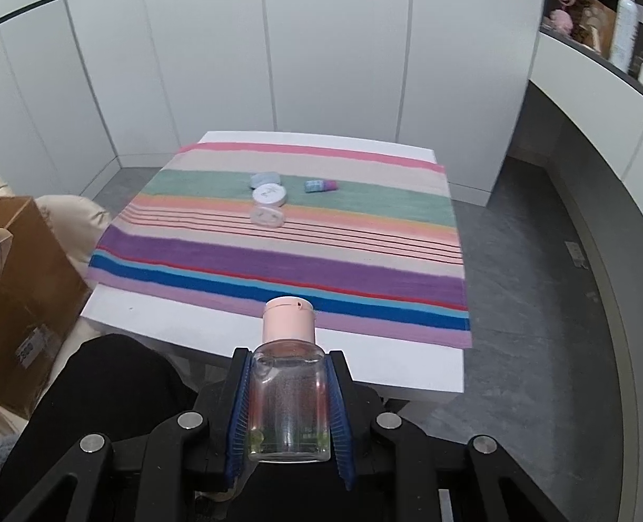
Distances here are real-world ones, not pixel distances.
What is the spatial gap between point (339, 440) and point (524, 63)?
1.229 meters

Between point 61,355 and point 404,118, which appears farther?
point 404,118

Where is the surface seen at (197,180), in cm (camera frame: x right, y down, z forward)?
(-24.2, -16.4, 59.9)

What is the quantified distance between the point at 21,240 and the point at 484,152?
4.507 feet

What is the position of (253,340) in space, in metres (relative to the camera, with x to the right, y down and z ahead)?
(-0.084, 0.098, 0.388)

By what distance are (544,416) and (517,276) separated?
0.518 metres

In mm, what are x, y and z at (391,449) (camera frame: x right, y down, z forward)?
(18, 45, 68)

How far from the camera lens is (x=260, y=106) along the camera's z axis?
3.743 ft

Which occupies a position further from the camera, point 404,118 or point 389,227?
point 404,118

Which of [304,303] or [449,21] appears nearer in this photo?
[304,303]

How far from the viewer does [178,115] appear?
120.5 centimetres

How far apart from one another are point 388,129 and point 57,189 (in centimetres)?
141.3

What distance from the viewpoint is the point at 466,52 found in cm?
83.2

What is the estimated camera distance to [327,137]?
0.710 metres

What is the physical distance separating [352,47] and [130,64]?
0.911 m

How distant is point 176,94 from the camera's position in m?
1.128

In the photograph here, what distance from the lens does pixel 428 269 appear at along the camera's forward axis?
46.6cm

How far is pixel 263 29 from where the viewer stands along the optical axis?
2.935 ft

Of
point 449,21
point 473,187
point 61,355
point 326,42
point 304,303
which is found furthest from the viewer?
point 473,187

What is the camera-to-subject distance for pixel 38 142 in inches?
34.84

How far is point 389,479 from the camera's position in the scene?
6.4 centimetres

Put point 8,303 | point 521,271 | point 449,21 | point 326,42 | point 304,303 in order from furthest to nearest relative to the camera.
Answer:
1. point 521,271
2. point 326,42
3. point 449,21
4. point 8,303
5. point 304,303

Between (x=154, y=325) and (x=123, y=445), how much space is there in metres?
0.376
